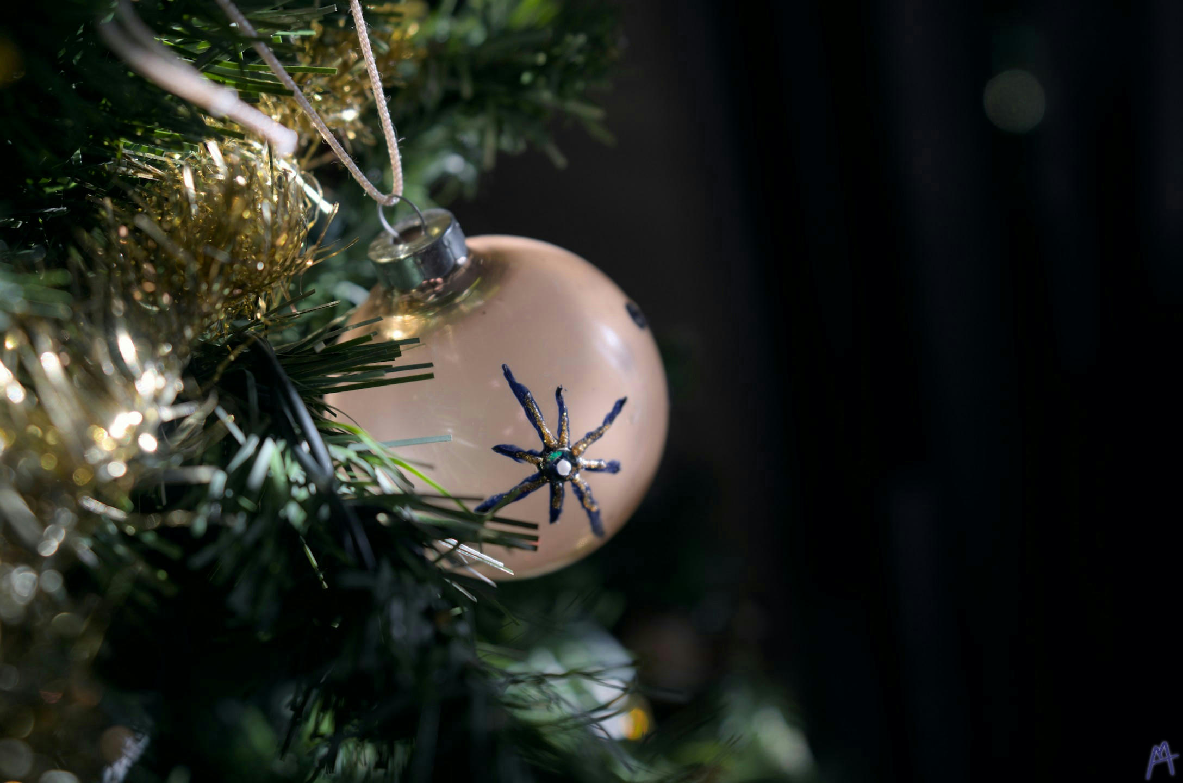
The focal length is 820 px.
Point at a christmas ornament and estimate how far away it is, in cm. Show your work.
Location: (493, 369)
Opposite edges: (398, 227), (621, 525)
Size in the image = sqrt((621 - 398)^2 + (525 - 227)^2) = 372 px
Actual size ≈ 6.4 cm
Distance = focal length * actual size / size in the image = 820 * 6.4 / 372 = 14.1 cm
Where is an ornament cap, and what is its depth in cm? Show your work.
Location: (419, 250)
Opposite edges: (378, 268), (462, 232)
Size in the image = sqrt((462 - 378)^2 + (268 - 232)^2) = 91 px
Actual size ≈ 1.6 cm
Distance = focal length * actual size / size in the image = 820 * 1.6 / 91 = 14.4 cm
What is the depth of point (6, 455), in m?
0.10
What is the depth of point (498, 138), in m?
0.20
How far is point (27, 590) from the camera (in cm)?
9.4
